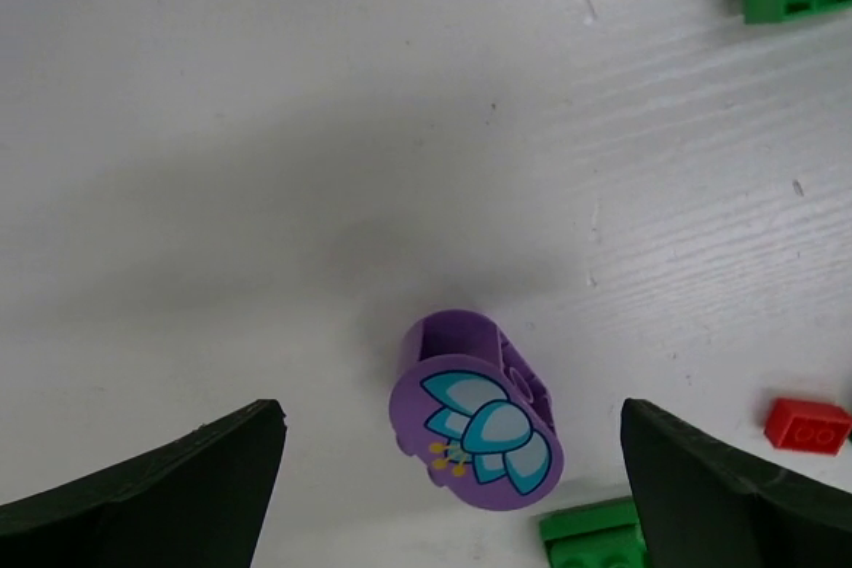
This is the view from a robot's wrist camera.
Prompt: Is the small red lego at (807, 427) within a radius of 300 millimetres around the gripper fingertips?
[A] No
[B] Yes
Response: B

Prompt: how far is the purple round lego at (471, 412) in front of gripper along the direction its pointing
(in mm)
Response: 10 millimetres.

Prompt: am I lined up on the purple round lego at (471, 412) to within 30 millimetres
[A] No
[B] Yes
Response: B

